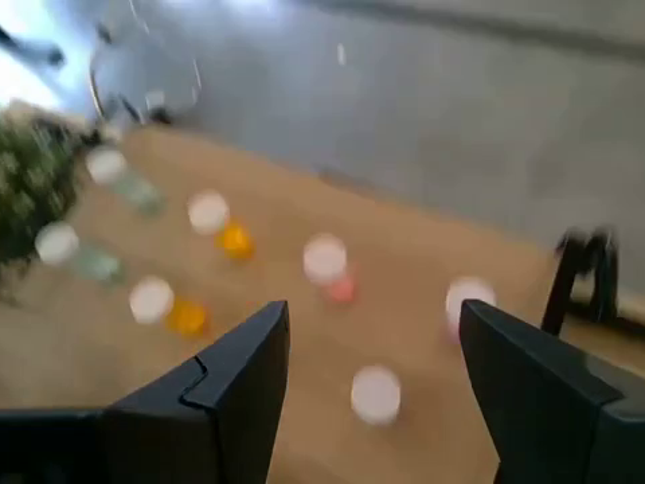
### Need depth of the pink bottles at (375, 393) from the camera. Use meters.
The pink bottles at (375, 393) sits about 0.231 m away.

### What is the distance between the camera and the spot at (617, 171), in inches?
It's roughly 52.3 in from the lens.

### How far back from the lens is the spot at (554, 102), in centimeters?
Around 148.1 cm.

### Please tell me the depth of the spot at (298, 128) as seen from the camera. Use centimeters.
Roughly 166.7 cm.

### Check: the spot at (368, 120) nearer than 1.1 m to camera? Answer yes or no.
No

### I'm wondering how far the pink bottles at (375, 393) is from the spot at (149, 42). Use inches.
Roughly 88.7 in in a straight line.

